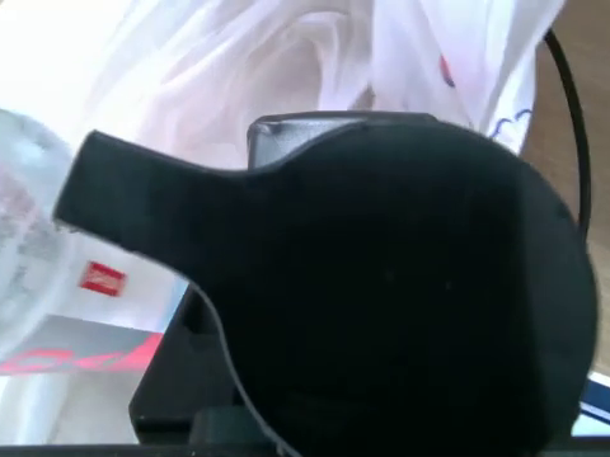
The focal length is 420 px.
(1) From the camera's point of view, is the white plastic shopping bag at <299, 51> more than 5 inches away? True or false?
Solution: True.
(2) Which has more distance from the camera: the surface at <223, 152> or the surface at <5, 20>?
Solution: The surface at <5, 20>.
(3) Work out how far the surface at <6, 93> is from the camera's viewpoint. Round it.
Solution: About 11 inches.
(4) Estimate the distance from the camera to the surface at <202, 155>. Round it.
Solution: About 9 inches.
(5) The surface at <547, 69> or the surface at <50, 391>: which one is farther away from the camera?
Solution: The surface at <547, 69>.
(6) How far does the surface at <601, 161> lie from the point of view of this shot? Round it.
Solution: About 9 inches.
